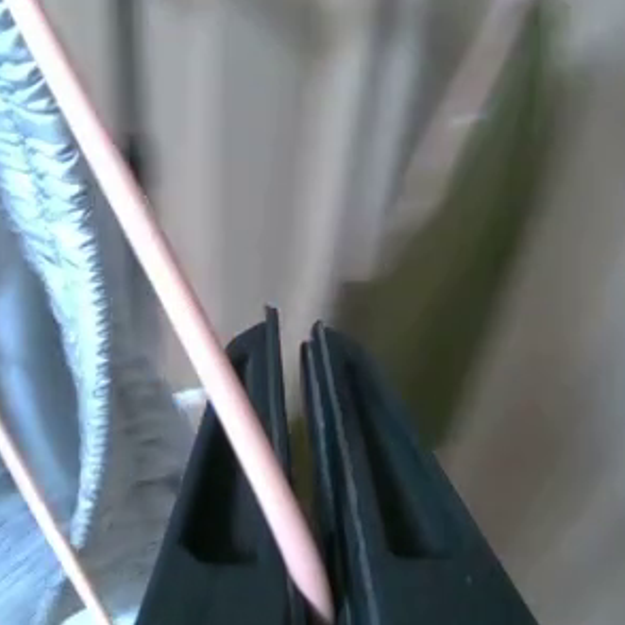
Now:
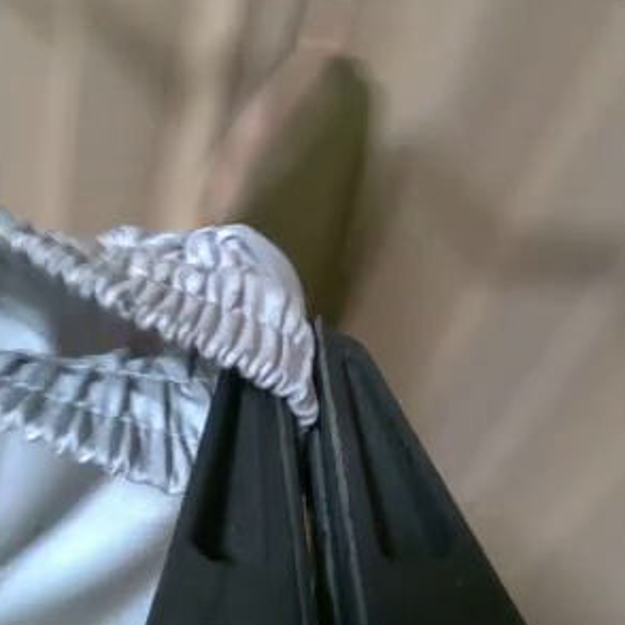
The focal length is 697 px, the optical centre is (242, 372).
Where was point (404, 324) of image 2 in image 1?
[581, 248]
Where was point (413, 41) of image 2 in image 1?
out of view
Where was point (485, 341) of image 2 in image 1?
out of view
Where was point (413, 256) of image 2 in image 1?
[591, 178]
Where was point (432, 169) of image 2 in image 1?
[612, 85]
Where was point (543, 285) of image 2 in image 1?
out of view
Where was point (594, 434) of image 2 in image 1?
out of view
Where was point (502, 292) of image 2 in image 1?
out of view
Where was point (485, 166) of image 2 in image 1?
out of view
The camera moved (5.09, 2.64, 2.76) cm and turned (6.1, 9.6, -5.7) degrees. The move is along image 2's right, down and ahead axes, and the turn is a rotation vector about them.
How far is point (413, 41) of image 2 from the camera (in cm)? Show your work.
In image 1: out of view, so can't triangulate
Depth ≈ 47.3 cm
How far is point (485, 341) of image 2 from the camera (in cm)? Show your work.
In image 1: out of view, so can't triangulate
Depth ≈ 58.6 cm
